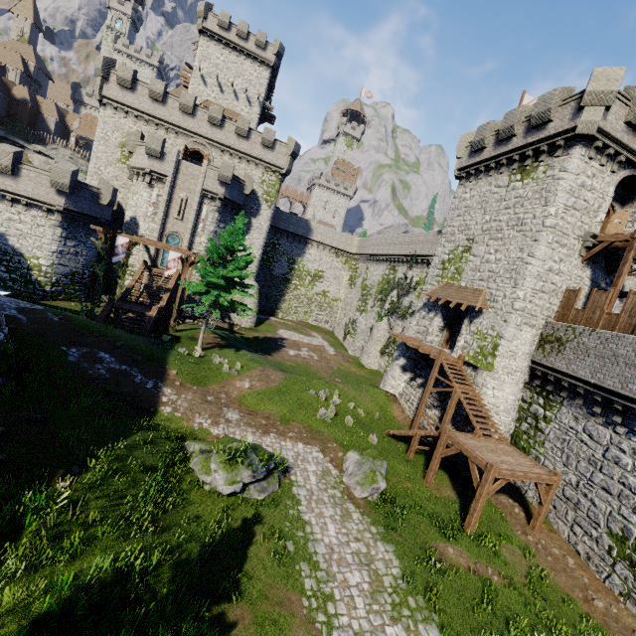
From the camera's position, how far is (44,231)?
1085 inches

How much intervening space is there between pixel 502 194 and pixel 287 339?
2618 centimetres

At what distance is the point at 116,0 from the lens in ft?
256

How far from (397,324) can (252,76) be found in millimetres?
40837

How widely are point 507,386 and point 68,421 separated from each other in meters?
21.4

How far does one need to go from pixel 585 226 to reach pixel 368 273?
2851 cm

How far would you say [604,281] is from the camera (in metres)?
20.0

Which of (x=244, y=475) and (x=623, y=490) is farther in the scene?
(x=623, y=490)

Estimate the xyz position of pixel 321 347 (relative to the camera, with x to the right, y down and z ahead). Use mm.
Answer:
(439, 3702, 40156)

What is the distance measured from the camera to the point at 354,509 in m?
13.5

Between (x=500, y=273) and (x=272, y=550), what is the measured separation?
1949cm

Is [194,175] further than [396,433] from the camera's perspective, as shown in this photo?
Yes

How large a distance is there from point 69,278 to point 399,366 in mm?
31401

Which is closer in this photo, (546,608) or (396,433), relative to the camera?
(546,608)

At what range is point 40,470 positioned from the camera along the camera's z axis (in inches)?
360

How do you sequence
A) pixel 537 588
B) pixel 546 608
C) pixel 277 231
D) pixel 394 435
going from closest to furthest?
pixel 546 608, pixel 537 588, pixel 394 435, pixel 277 231

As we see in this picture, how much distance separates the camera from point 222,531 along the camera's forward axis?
10508 mm

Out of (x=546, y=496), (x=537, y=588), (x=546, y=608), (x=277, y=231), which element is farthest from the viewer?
(x=277, y=231)

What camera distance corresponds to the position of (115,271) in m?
34.4

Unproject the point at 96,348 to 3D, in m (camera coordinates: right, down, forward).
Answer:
(-11.96, 1.64, 17.20)

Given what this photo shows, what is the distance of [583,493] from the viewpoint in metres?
14.6

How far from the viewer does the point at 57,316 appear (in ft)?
58.6

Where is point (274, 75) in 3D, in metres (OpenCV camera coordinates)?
(-6.56, -36.89, 48.28)
